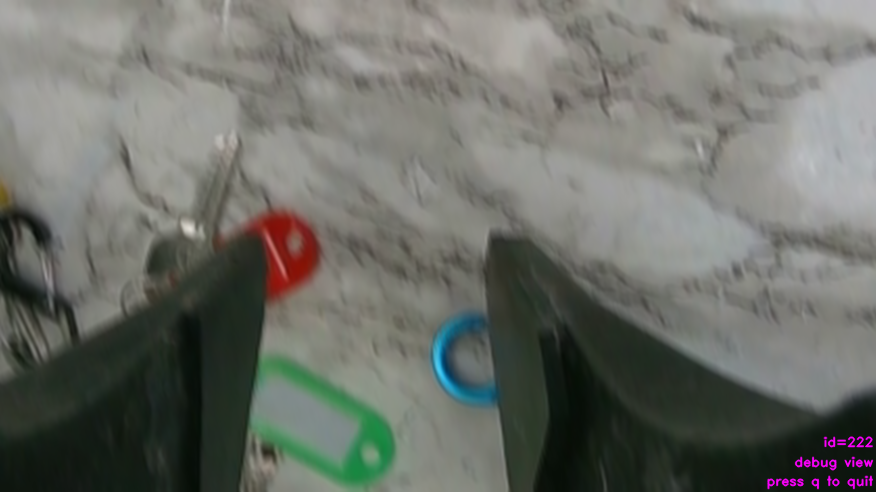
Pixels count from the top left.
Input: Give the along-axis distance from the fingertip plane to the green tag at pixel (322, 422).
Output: ~0.005 m
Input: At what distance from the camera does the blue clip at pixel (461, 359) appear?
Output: ~0.219 m
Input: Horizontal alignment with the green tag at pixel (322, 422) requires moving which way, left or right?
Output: left
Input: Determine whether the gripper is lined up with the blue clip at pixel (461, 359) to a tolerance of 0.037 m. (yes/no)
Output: no
